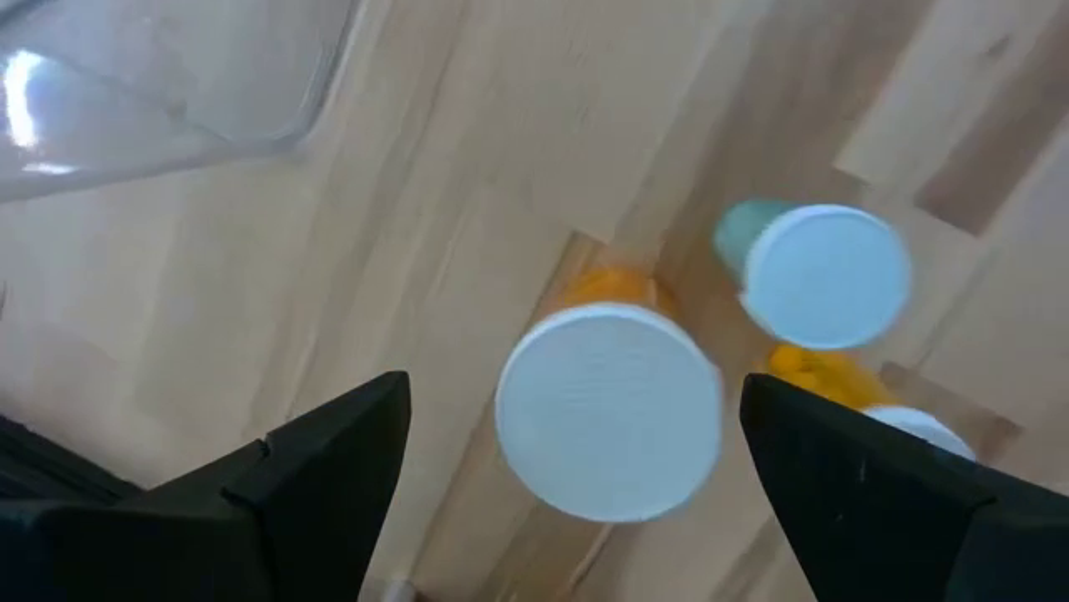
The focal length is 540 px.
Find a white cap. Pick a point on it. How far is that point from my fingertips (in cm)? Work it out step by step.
Where the fingertips would meet: at (588, 400), depth ≈ 11.0 cm
White cap: at (610, 393), depth ≈ 13.8 cm
Forward = object depth − fingertip depth = 13.8 − 11.0 = 2.8 cm
Right of the fingertips ≈ 0.8 cm
Down from the fingertips ≈ 0.3 cm
Straight-line distance = √(forward² + right² + down²) = √(2.8² + 0.8² + 0.3²) = 2.9 cm
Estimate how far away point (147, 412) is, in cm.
22.3
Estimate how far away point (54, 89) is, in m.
0.191
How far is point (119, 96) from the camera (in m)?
0.189
